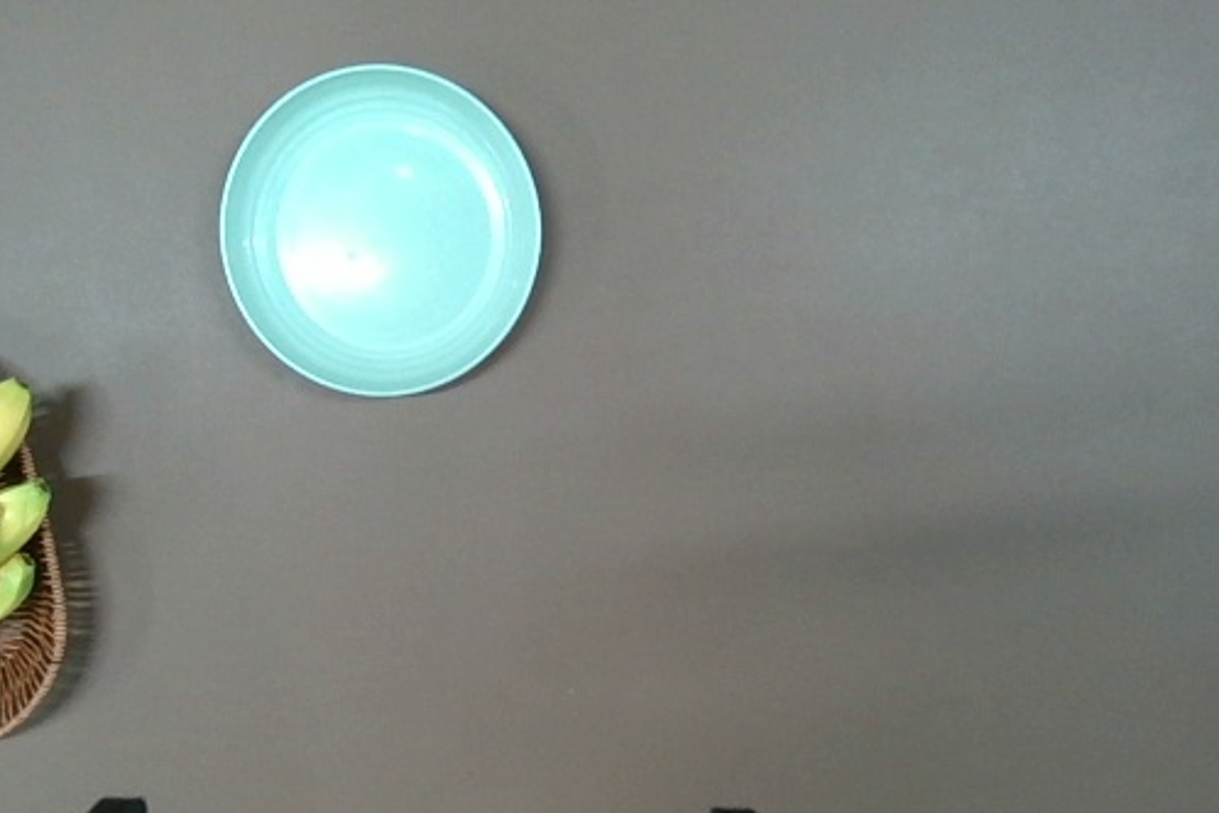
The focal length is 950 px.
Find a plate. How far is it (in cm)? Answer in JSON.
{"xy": [380, 211], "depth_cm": 60.0}
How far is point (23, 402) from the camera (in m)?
0.576
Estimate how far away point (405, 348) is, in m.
0.612
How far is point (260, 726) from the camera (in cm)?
66.8
